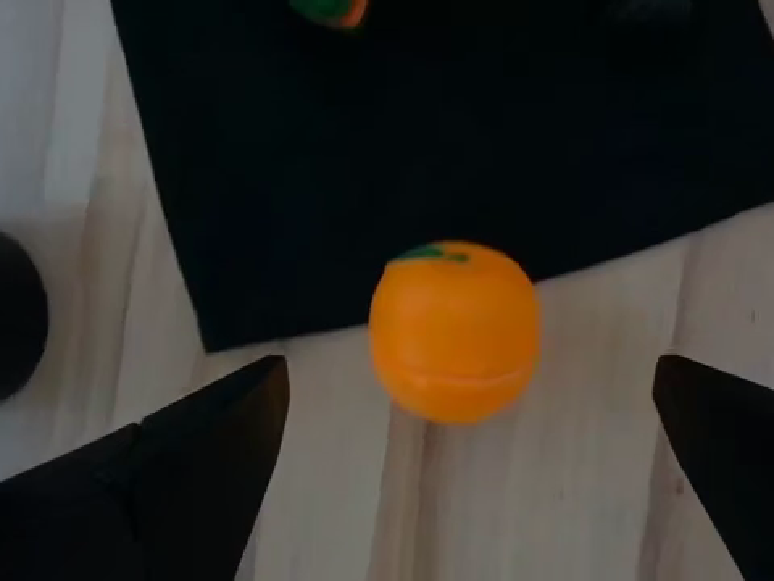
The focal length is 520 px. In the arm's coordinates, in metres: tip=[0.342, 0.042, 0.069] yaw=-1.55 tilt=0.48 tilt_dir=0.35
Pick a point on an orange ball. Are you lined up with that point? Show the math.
Orange ball: at (455, 307)
Spot straight below the gripper: (486, 377)
Gap right in the picture ~ -0.008 m
Gap up in the picture ~ 0.019 m
Picture right, in the arm's axes = (cos(yaw), sin(yaw)) = (cos(-1.55), sin(-1.55)) = (0.021, -1.000)
Picture up, in the arm's axes = (-sin(yaw), cos(yaw)) = (1.000, 0.021)
Move = gap right * picture right + gap up * picture up = -0.008 * (0.021, -1.000) + 0.019 * (1.000, 0.021) = (0.019, 0.008) m
Target = tip + move = (0.342, 0.042) + (0.019, 0.008) = (0.361, 0.050) m
Length of the move = sqrt(0.019**2 + 0.008**2) = 0.021 m
Lined up (within 0.02 m)? 0.021 >= 0.02, so no
